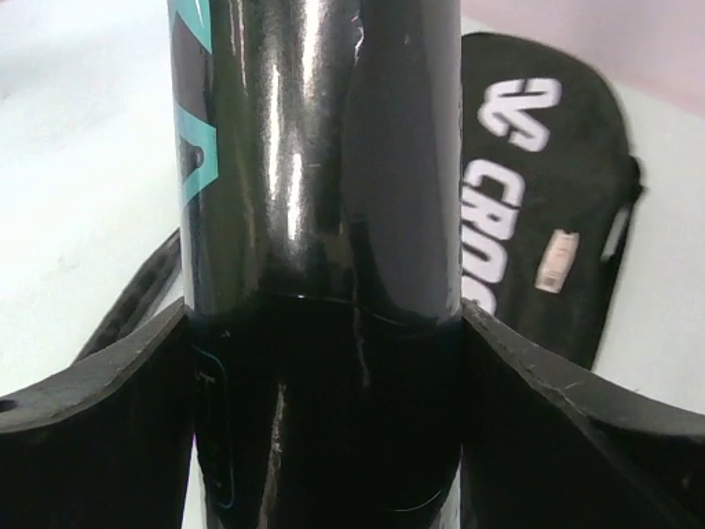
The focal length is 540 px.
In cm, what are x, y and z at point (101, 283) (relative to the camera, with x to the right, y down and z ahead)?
(-19.4, 1.4, 40.8)

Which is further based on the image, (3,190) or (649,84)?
(649,84)

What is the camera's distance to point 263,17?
0.092 m

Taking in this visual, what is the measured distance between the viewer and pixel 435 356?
0.110 m

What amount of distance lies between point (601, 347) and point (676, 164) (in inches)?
9.40

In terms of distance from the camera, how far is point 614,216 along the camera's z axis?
1.519 feet

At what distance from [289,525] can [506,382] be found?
0.162 feet

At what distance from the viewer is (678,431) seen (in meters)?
0.062

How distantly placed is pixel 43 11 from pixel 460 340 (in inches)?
28.22

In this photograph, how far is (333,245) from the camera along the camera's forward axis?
97mm

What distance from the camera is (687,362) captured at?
0.398 m

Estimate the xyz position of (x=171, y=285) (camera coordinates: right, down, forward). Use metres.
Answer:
(-0.137, 0.016, 0.404)

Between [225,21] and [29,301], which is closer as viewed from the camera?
[225,21]

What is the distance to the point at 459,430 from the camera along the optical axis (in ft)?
0.397

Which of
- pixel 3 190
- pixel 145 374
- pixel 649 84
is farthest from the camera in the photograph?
pixel 649 84

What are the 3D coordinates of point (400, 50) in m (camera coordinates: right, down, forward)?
(0.009, -0.039, 0.096)

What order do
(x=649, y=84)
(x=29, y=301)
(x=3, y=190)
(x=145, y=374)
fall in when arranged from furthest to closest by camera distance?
1. (x=649, y=84)
2. (x=3, y=190)
3. (x=29, y=301)
4. (x=145, y=374)

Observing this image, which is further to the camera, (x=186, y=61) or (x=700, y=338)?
(x=700, y=338)

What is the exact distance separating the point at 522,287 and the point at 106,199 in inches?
13.95

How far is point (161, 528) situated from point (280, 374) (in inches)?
1.51

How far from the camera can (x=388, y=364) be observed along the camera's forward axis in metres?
0.103

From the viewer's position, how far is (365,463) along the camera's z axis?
0.103m

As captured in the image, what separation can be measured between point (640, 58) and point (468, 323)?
1.939 ft
